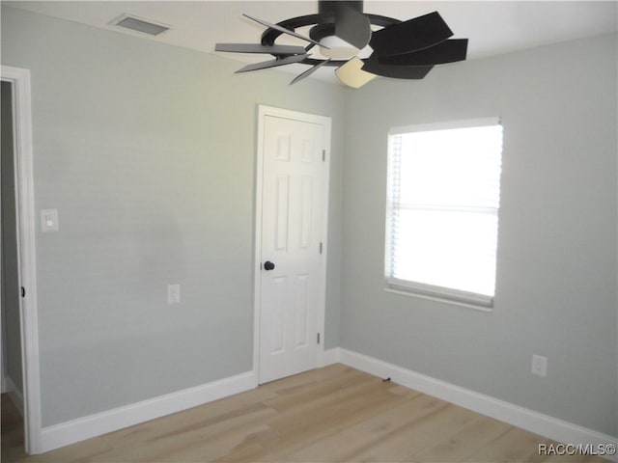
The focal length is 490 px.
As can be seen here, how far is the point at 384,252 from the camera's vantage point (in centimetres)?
402

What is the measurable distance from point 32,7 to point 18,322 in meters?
1.95

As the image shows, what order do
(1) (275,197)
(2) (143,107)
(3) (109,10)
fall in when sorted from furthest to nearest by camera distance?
(1) (275,197) > (2) (143,107) > (3) (109,10)

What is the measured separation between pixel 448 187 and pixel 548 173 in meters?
0.72

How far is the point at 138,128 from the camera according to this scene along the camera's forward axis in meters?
3.05

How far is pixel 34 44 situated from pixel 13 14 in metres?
0.16

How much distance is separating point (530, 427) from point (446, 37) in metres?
2.70

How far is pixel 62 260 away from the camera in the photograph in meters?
2.79

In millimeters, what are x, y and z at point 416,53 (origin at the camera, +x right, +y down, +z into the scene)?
(386, -638, 1737)

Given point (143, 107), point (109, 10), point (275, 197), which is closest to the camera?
point (109, 10)

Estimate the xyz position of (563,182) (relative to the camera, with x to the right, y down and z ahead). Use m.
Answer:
(1.56, -0.30, 2.97)

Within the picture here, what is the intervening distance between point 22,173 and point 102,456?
5.39 feet

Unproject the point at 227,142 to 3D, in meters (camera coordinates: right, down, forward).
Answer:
(-0.59, -0.64, 3.49)

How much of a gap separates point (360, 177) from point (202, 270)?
1.61m

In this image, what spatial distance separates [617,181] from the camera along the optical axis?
2762 millimetres

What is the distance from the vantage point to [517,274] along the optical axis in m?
3.21

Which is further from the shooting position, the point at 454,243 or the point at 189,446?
the point at 454,243

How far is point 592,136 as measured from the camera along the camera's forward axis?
2.85 m

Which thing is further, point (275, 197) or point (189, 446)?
point (275, 197)

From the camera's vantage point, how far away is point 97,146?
2879 mm

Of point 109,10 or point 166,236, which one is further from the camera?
point 166,236

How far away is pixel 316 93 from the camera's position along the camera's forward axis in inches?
159

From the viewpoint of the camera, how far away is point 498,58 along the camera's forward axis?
10.6 feet
